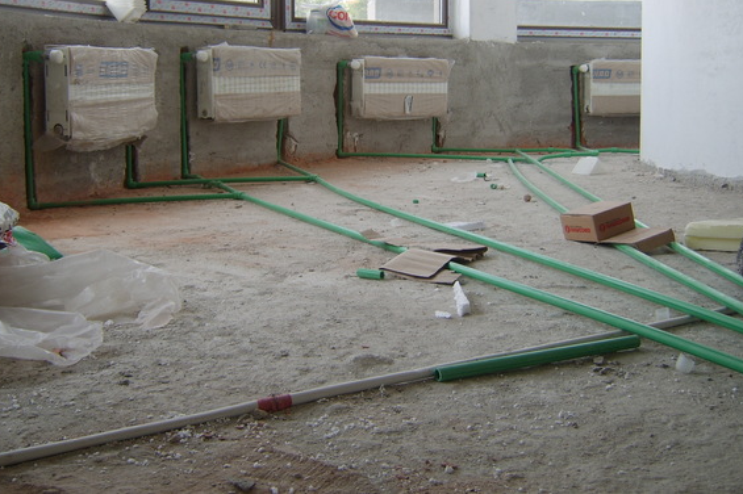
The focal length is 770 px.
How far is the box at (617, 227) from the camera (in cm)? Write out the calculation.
Edge pixels: (560, 216), (674, 233)
Real size ≈ 29.0 cm
Size in the image = √((674 - 560)² + (233 - 216)²) = 115 px
Distance from the camera = focal length × real size / size in the image = 770 × 29.0 / 115 = 194.2 cm
